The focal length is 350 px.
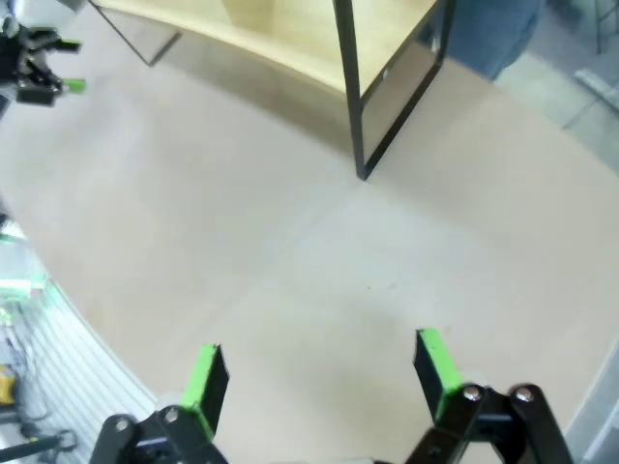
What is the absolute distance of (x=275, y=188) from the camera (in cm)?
40.9

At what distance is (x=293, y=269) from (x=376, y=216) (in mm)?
110

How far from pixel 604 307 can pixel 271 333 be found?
41.2 centimetres

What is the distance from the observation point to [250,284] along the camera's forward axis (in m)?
0.393

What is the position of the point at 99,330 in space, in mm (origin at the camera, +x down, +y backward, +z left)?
(129, -418, 296)

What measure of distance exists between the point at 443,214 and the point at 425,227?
0.088 feet

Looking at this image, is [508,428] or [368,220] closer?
[508,428]

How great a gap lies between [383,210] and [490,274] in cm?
14.2

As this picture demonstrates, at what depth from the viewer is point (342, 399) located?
13.84 inches

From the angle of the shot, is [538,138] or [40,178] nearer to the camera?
[538,138]

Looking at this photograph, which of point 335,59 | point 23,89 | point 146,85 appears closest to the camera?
point 335,59

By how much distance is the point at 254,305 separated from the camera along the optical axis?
1.272 ft

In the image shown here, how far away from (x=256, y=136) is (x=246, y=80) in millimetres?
95

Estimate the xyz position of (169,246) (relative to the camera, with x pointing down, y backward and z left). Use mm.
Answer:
(9, -420, 177)

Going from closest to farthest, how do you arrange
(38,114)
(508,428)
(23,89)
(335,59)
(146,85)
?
(508,428)
(335,59)
(23,89)
(146,85)
(38,114)

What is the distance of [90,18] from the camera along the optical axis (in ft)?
1.838

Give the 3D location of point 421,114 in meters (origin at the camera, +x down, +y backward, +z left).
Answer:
(-0.153, -0.396, -0.138)

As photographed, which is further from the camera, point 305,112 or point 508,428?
point 305,112

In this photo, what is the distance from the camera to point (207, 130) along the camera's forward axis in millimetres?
441

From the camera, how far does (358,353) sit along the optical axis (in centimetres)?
35.9

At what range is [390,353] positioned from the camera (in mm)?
353

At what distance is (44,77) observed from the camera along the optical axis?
0.321 meters

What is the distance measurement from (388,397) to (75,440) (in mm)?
672
